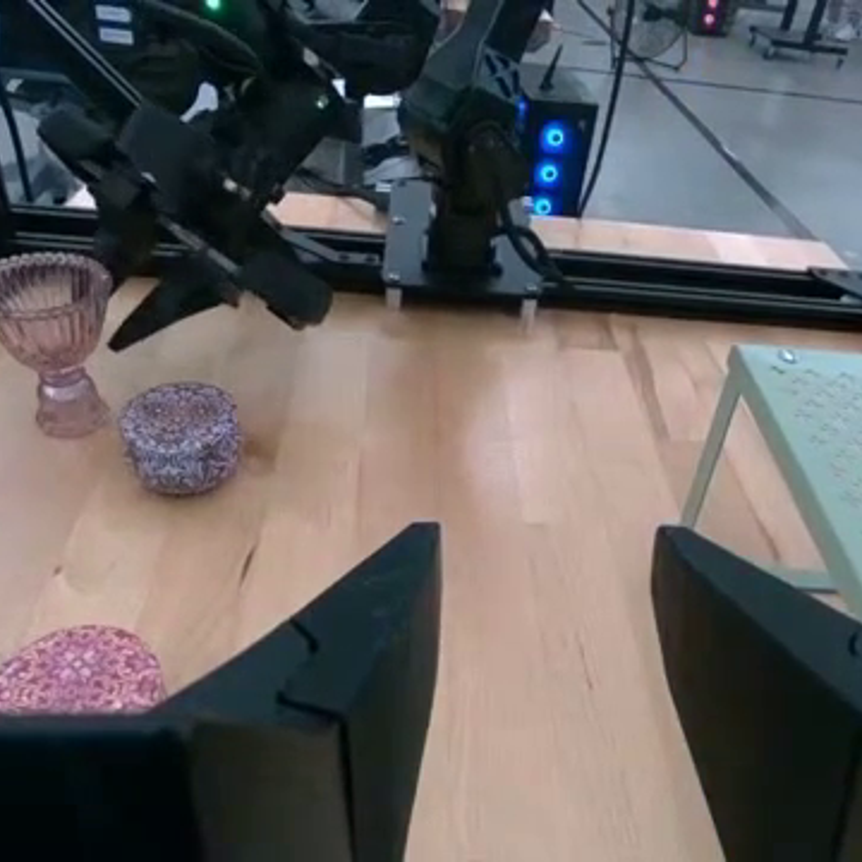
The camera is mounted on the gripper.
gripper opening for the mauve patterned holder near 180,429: 6 cm
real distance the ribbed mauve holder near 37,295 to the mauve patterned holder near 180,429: 11 cm
